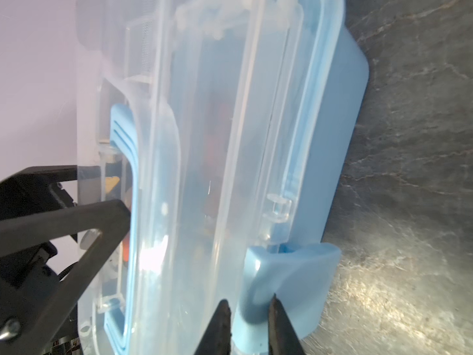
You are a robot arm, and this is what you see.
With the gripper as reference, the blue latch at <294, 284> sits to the right.
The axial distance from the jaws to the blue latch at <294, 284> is 0.6 cm.
